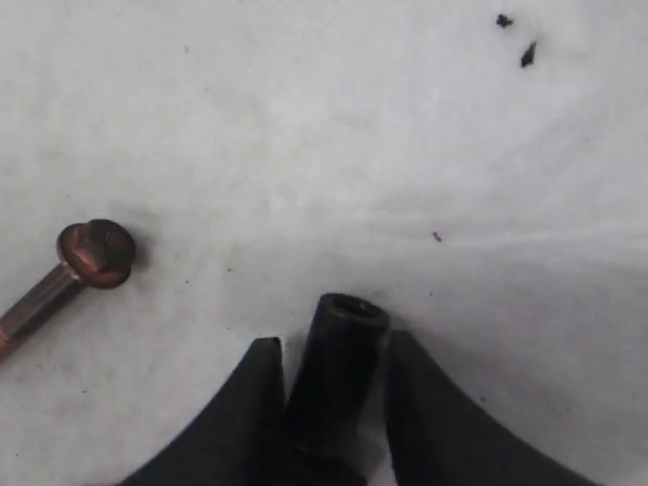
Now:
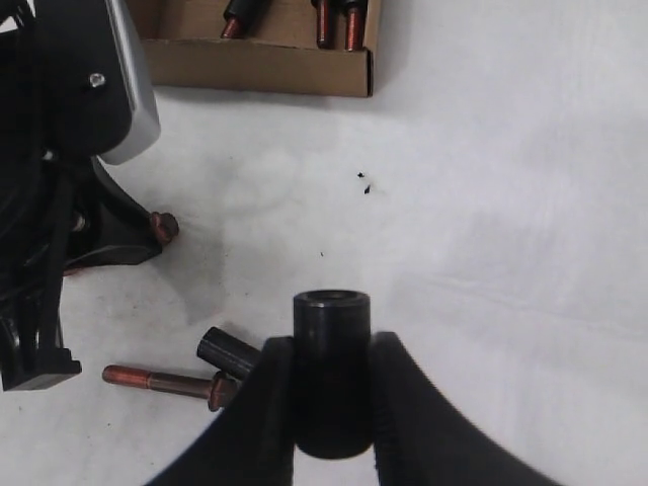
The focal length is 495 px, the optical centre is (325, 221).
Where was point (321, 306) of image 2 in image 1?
moved
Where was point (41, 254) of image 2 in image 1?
moved
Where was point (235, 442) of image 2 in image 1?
on the gripper
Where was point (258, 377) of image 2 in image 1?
on the gripper
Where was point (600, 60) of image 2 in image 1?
out of view
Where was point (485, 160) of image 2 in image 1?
out of view
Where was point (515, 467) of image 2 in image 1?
on the gripper
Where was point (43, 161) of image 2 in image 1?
moved
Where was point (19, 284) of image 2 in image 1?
moved
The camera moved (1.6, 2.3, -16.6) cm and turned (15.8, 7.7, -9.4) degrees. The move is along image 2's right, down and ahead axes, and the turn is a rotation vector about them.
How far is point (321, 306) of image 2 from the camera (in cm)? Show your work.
Same point in image 1: it moved, so can't triangulate
Depth by eye ≈ 10.3 cm
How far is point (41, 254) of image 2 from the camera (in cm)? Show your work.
Same point in image 1: it moved, so can't triangulate
Depth by eye ≈ 17.9 cm
